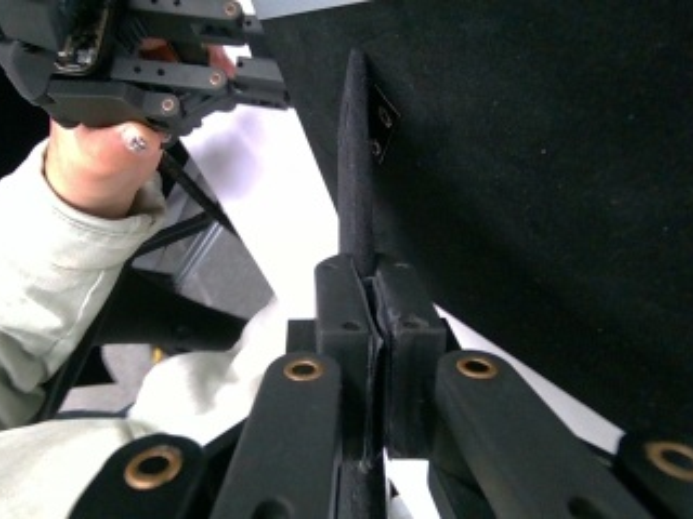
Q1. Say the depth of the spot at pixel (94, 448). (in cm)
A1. 30.5 centimeters

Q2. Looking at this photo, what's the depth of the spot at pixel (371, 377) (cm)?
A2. 7.9 centimeters

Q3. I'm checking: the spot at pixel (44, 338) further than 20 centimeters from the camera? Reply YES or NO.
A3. YES

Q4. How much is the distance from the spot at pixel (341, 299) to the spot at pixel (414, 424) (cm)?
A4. 2.5 centimeters

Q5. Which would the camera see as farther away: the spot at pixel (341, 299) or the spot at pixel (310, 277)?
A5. the spot at pixel (310, 277)

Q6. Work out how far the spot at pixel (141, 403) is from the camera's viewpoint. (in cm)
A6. 36.1 centimeters

